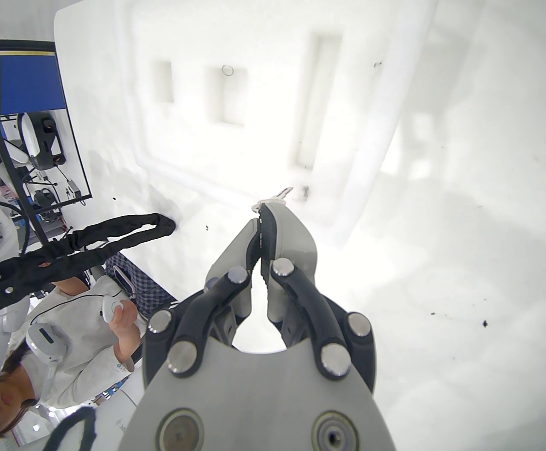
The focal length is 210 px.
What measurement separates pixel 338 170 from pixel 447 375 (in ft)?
0.878

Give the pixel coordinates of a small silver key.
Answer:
[279,196]

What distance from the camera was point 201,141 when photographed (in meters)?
0.220

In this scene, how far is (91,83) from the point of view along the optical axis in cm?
35.2

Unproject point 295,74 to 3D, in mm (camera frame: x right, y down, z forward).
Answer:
(23, -105, 147)

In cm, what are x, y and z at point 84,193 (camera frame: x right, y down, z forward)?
(-234.1, -29.2, 255.6)

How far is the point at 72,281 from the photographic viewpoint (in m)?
0.774

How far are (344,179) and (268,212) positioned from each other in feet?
0.254

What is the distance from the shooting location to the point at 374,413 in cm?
4.6

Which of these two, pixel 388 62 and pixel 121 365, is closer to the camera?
pixel 388 62

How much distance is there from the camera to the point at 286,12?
0.130 meters

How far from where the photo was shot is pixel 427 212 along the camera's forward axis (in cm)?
15.9

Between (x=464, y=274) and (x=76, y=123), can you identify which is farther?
(x=76, y=123)

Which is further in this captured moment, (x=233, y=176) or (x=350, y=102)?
(x=233, y=176)

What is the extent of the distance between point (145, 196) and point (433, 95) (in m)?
0.448

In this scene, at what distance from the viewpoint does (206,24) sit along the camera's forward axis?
16.2 cm

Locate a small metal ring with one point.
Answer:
(227, 69)

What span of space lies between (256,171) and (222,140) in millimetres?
49

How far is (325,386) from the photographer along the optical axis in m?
0.051
